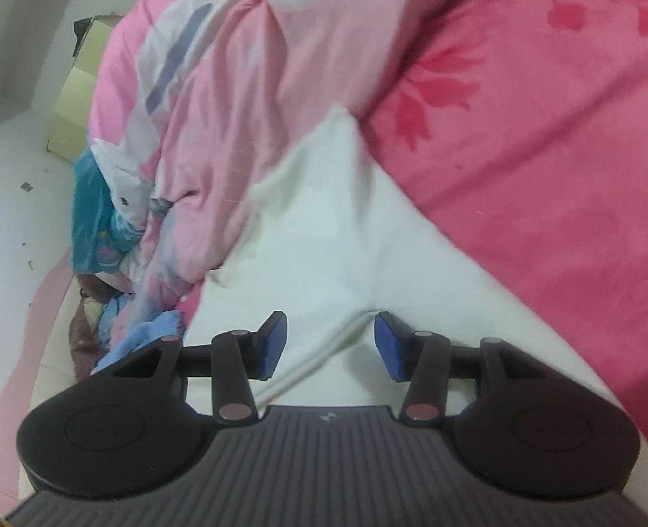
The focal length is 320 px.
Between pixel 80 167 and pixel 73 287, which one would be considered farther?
pixel 73 287

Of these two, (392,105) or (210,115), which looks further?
(210,115)

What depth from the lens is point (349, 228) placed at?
215 mm

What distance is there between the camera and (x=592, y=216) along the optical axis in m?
0.100

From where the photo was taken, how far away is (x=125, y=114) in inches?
19.91

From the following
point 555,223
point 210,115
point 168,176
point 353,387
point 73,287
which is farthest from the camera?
point 73,287

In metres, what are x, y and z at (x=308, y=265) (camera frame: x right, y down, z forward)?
(-0.012, 0.001, 0.250)

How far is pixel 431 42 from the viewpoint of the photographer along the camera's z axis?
0.242 meters

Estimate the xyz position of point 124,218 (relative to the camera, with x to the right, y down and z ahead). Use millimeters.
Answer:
(-484, -106, 660)

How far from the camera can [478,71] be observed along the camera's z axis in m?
0.189

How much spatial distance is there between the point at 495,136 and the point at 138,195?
2.259 ft

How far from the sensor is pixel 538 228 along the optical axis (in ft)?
0.401

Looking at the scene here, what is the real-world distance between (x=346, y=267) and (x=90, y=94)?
2.438 metres

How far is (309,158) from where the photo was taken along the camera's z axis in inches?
12.03

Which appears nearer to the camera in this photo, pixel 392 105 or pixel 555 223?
pixel 555 223

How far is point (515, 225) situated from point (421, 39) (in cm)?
23.7

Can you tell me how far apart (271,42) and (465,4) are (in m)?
0.217

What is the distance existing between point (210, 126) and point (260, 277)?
225mm

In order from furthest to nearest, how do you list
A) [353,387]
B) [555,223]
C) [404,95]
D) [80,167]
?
1. [80,167]
2. [404,95]
3. [353,387]
4. [555,223]

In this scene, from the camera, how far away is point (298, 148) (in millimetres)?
322

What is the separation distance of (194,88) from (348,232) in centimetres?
35.7

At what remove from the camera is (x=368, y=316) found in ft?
0.581

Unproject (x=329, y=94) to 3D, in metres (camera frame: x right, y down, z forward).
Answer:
(0.005, -0.168, 0.286)
